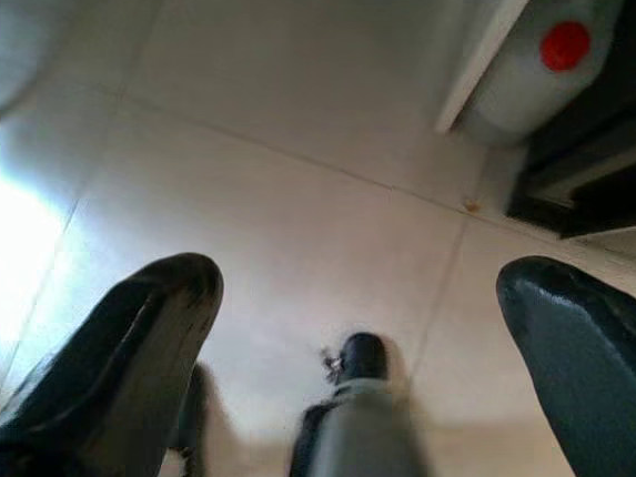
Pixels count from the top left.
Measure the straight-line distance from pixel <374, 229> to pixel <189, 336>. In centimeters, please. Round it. around 59 cm
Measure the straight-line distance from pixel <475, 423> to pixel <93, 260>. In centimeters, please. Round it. around 62 cm
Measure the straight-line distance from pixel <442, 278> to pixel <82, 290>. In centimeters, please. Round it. around 55 cm
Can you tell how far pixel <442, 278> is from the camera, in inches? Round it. around 26 in
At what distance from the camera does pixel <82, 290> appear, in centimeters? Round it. around 70 cm
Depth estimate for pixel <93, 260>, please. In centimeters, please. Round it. around 70 cm
